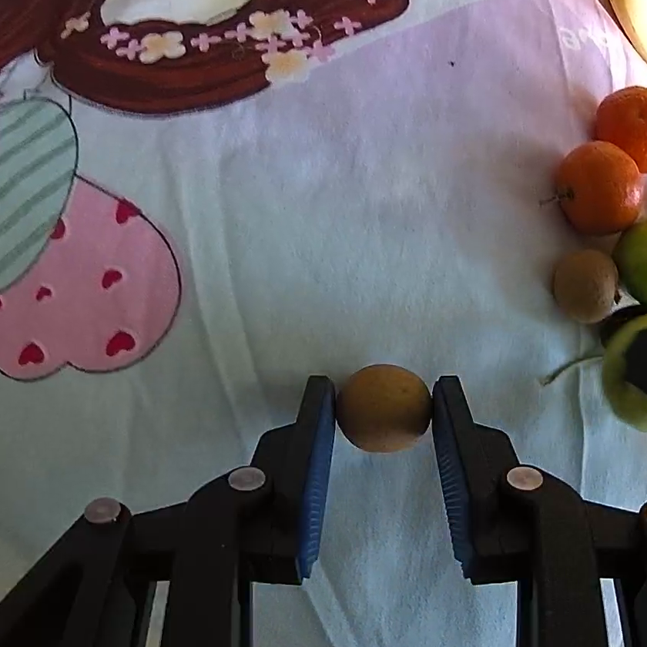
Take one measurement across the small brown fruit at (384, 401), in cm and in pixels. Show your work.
True size ≈ 2.3 cm
Edge pixels: (384, 363), (384, 452)
Apparent size = 452 - 363 = 89 px
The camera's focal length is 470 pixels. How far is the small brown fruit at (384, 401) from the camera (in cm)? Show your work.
Distance = focal length * true size / apparent size = 470 * 2.3 / 89 = 12.1 cm
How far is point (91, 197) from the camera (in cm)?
12.4
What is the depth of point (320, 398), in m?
0.11
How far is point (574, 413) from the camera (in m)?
0.16
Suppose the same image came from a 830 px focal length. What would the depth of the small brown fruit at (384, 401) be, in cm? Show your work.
Distance = focal length * true size / apparent size = 830 * 2.3 / 89 = 21.4 cm
